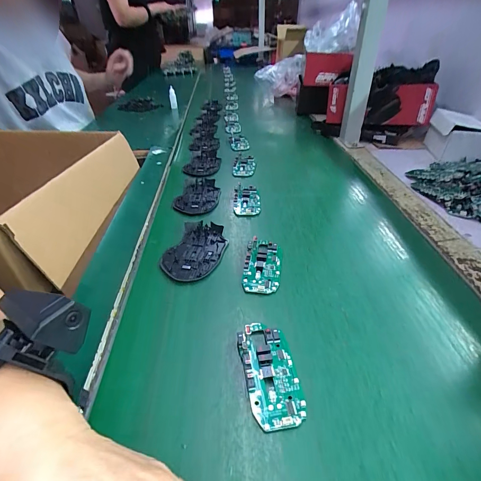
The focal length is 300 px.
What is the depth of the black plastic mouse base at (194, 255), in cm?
41.9
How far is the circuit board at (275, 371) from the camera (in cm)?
27.3
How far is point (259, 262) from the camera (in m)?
0.376
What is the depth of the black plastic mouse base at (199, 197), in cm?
53.4
